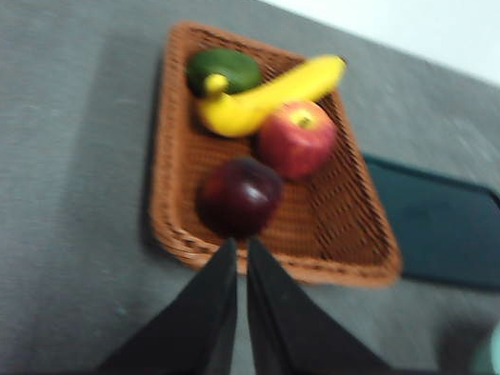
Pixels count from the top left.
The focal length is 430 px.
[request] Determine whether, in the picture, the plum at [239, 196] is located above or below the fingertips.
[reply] above
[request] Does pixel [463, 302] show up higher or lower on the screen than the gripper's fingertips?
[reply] lower
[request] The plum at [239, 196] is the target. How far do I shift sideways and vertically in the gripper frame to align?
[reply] 0.3 centimetres to the left, then 7.4 centimetres down
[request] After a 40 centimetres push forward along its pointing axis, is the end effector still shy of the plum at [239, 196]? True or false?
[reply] false
